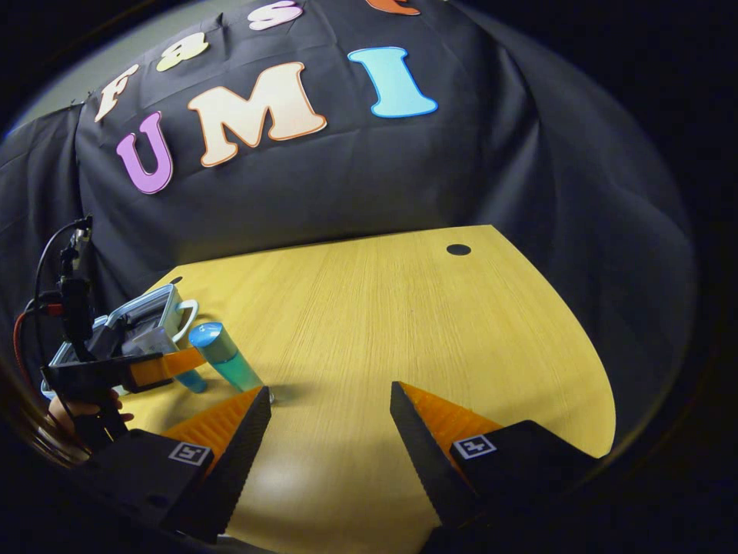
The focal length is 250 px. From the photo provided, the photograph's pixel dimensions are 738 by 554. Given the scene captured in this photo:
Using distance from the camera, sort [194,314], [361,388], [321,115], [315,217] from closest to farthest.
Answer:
[361,388]
[194,314]
[321,115]
[315,217]

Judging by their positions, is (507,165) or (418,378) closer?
(418,378)

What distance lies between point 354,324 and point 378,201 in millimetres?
410

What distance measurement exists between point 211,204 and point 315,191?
1.110 feet

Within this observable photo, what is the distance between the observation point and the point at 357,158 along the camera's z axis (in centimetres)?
57.6

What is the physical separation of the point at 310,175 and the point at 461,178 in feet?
1.348

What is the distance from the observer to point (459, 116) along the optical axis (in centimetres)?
49.7

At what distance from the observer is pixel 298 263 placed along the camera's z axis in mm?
621

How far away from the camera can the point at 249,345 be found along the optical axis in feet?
1.227

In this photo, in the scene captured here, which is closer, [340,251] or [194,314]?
[194,314]

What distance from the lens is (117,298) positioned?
755 millimetres

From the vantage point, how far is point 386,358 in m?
0.320

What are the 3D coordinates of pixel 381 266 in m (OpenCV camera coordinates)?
(0.028, -0.026, 0.544)

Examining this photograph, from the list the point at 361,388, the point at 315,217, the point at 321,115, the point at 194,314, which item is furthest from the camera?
the point at 315,217

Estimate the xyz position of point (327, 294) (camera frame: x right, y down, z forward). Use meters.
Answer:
(-0.082, 0.039, 0.481)

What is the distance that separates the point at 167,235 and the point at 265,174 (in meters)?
0.482

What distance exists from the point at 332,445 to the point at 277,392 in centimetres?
11.7

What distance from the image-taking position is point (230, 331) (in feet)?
1.357

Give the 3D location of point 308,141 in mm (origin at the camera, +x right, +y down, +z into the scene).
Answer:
(-141, -403, 547)

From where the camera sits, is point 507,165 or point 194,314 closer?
point 194,314

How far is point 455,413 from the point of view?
0.351ft

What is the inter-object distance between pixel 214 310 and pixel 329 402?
0.385m

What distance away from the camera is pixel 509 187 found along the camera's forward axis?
59.5 cm
